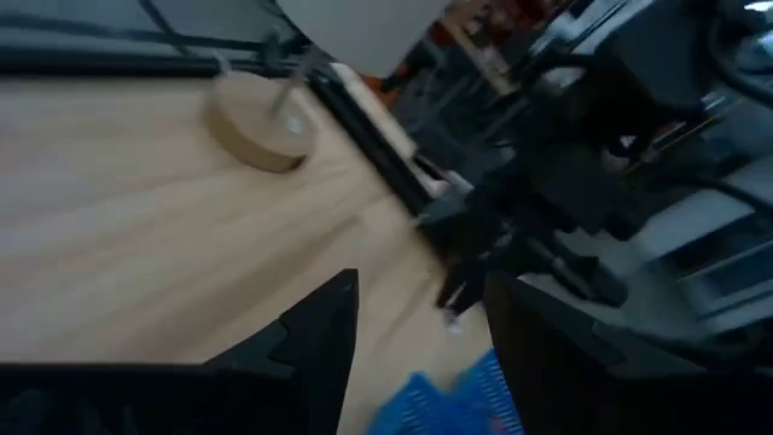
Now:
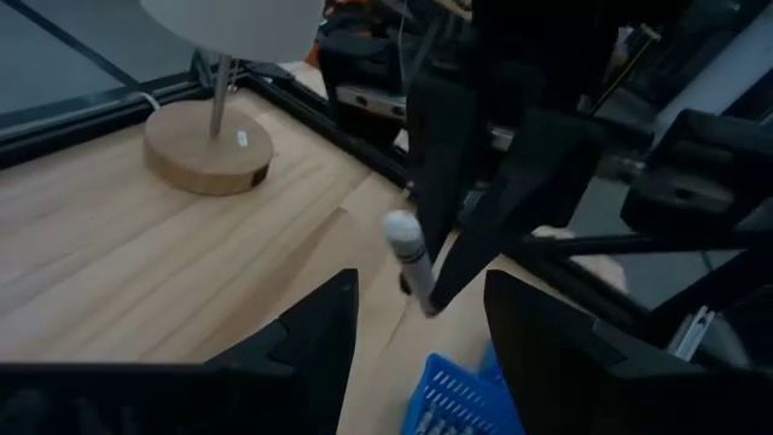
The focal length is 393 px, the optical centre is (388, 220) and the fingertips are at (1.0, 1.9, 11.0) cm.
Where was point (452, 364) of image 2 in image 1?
[430, 383]
